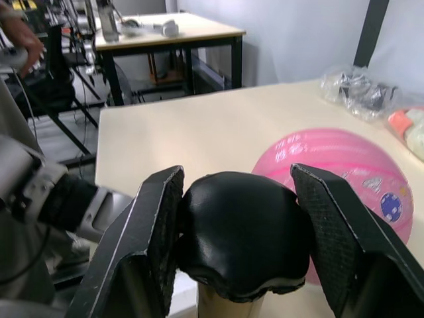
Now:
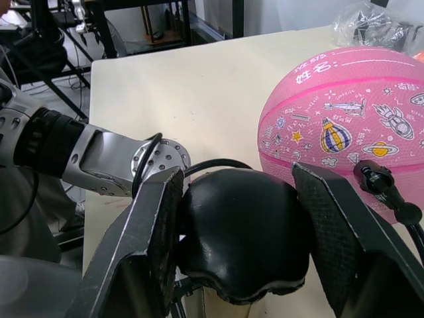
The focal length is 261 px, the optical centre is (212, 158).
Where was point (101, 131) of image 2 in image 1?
[111, 193]
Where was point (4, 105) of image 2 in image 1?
[34, 172]
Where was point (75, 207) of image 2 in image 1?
[72, 243]
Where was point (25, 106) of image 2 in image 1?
[51, 174]
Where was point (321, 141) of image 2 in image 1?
hidden
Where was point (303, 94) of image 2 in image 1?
[283, 168]
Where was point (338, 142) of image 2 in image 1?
hidden
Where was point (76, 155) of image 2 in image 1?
[90, 215]
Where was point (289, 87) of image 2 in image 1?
[272, 159]
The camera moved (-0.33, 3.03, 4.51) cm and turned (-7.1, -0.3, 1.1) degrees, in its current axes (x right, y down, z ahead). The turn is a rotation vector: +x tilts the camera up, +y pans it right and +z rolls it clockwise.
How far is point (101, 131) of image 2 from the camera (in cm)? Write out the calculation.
Same point in image 1: (111, 193)
Lens distortion: small
With the camera's turn undone = (111, 193) rotated by (7.1, 0.3, -1.1) degrees = (114, 162)
Parallax in y = 162 - 131 = 31 px
Pixels from centre = 162 - 158 = 4 px
Depth = (focal length * move down - pixels from centre * move ahead) / parallax = (261 * 3.03 - 4 * 4.51) / 31 = (790.83 - 18.04) / 31 = 772.79 / 31 = 24.9 cm
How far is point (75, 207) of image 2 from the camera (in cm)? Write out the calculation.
Same point in image 1: (72, 243)
Lens distortion: small
With the camera's turn undone = (72, 243) rotated by (7.1, 0.3, -1.1) degrees = (80, 211)
Parallax in x = 80 - 75 = 5 px, too small to triangulate
Estimated depth ≈ 105.9 cm
